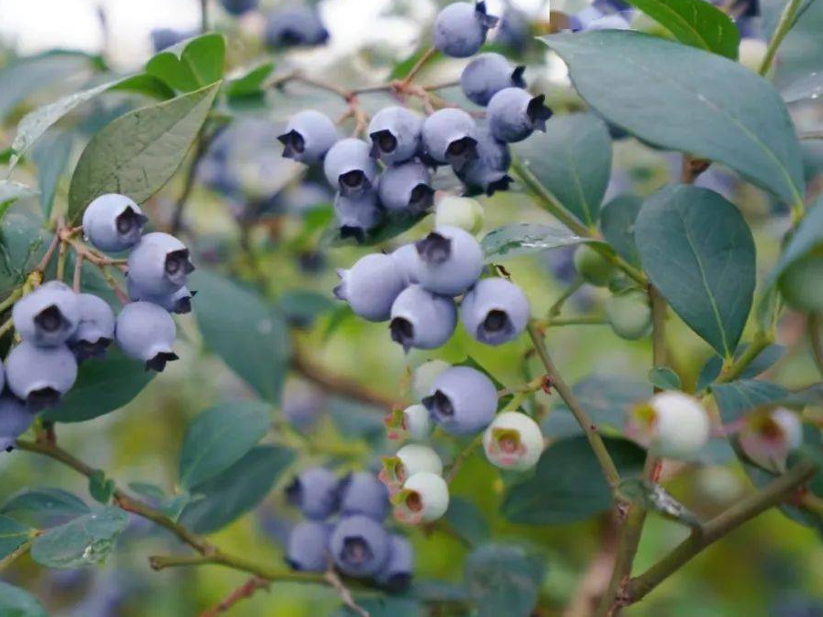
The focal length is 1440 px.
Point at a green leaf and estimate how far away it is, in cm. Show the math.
Pixel: (686, 99)
Endpoints: (546, 36), (800, 160)
Size in the image = sqrt((800 - 546)^2 + (160 - 36)^2) = 283 px
Physical size: about 5.4 cm
Depth = focal length * physical size / size in the image = 1440 * 5.4 / 283 = 27.5 cm
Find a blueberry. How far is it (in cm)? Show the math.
Pixel: (461, 401)
Endpoints: (422, 404), (497, 395)
Size in the image = sqrt((497 - 422)^2 + (404 - 395)^2) = 76 px
Physical size: about 1.5 cm
Depth = focal length * physical size / size in the image = 1440 * 1.5 / 76 = 28.4 cm
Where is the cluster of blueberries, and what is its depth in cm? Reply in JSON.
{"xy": [57, 330], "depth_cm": 26.5}
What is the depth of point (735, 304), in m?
0.295
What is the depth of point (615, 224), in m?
0.341
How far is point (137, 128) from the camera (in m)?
0.290
